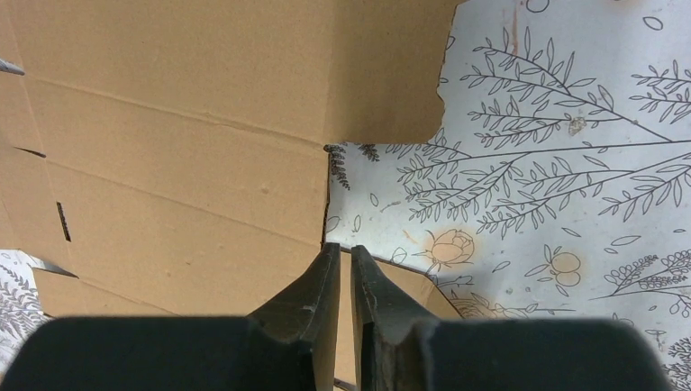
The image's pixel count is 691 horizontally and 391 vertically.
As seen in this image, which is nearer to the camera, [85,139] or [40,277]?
[85,139]

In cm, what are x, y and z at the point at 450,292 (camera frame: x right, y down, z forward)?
(4.8, 4.5, 17.8)

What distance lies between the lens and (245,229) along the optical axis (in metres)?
0.201

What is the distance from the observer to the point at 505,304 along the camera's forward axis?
0.170 metres

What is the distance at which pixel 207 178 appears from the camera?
0.196 metres

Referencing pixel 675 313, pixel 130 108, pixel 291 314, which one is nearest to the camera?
pixel 291 314

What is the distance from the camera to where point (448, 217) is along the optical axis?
0.534 ft

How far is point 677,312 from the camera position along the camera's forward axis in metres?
0.147

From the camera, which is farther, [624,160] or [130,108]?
[130,108]

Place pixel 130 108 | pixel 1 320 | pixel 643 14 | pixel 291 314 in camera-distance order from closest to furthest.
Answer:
pixel 291 314, pixel 643 14, pixel 130 108, pixel 1 320

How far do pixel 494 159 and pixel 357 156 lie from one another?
0.178 feet

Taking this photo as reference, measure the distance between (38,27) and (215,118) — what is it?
0.102m

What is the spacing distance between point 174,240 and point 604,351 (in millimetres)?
226

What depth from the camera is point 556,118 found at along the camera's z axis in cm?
13.4

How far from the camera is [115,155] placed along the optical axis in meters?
0.209

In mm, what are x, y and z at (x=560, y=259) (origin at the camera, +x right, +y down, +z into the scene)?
(86, 25, 154)

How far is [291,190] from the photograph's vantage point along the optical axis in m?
0.182

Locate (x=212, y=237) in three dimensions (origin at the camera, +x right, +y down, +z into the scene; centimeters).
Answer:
(-7.3, 2.3, 21.2)

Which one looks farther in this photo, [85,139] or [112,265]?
[112,265]

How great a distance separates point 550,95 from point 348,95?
72 mm

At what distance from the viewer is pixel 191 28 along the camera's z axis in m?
0.163

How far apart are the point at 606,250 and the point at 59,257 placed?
32.7 centimetres
